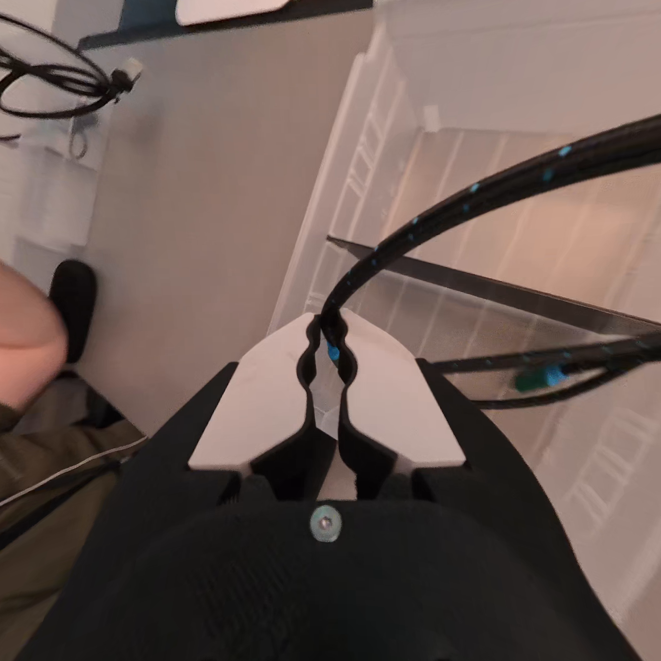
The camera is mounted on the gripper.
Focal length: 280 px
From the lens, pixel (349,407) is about 8cm away.
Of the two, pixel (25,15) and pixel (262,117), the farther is pixel (25,15).
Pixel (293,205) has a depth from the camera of 31cm.
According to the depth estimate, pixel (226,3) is 36cm from the camera.
